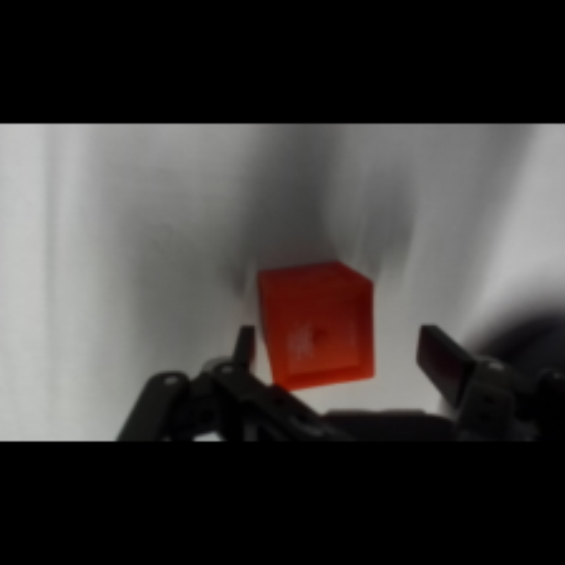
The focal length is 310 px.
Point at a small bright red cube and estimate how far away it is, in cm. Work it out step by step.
Position in the image: (316, 324)
Edge pixels: (265, 331), (373, 317)
Apparent size = sqrt((373 - 265)^2 + (331 - 317)^2) = 109 px
Actual size ≈ 5.5 cm
Distance = focal length * actual size / apparent size = 310 * 5.5 / 109 = 15.6 cm
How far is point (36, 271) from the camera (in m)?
0.178
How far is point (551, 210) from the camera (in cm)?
20.6
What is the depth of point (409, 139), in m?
0.183
